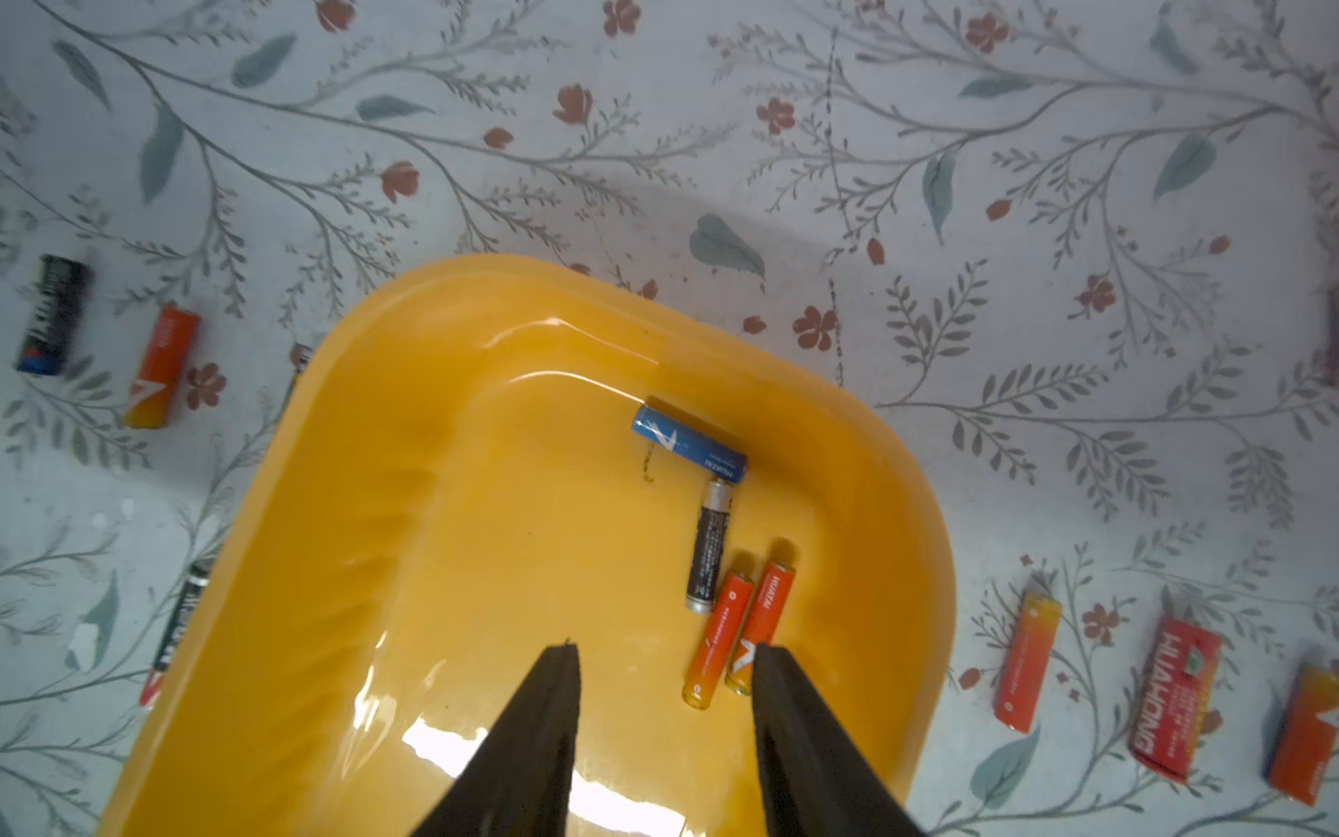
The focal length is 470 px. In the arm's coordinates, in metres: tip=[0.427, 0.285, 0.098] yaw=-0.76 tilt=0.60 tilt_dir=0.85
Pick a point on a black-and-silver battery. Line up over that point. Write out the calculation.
Black-and-silver battery: pixel (713, 518)
Spot straight below the gripper: (671, 588)
Gap right in the image ≈ 0.014 m
Gap up in the image ≈ 0.024 m
Image right, in the arm's axes = (cos(yaw), sin(yaw)) = (cos(-0.76), sin(-0.76)) = (0.725, -0.689)
Image up, in the arm's axes = (-sin(yaw), cos(yaw)) = (0.689, 0.725)
Move = gap right · image right + gap up · image up = 0.014 · (0.725, -0.689) + 0.024 · (0.689, 0.725) = (0.027, 0.008) m
Target = tip + move = (0.427, 0.285) + (0.027, 0.008) = (0.454, 0.293) m
Length of the move = √(0.027² + 0.008²) = 0.028 m
Lined up before moving (within 0.02 m)? 0.028 ≥ 0.02, so no
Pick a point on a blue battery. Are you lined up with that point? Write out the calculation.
Blue battery: pixel (671, 434)
Spot straight below the gripper: (671, 588)
Gap right in the image ≈ -0.001 m
Gap up in the image ≈ 0.052 m
Image right, in the arm's axes = (cos(yaw), sin(yaw)) = (cos(-0.76), sin(-0.76)) = (0.725, -0.689)
Image up, in the arm's axes = (-sin(yaw), cos(yaw)) = (0.689, 0.725)
Move = gap right · image right + gap up · image up = -0.001 · (0.725, -0.689) + 0.052 · (0.689, 0.725) = (0.035, 0.038) m
Target = tip + move = (0.427, 0.285) + (0.035, 0.038) = (0.462, 0.323) m
Length of the move = √(0.035² + 0.038²) = 0.052 m
Lined up (within 0.02 m)? 0.052 ≥ 0.02, so no
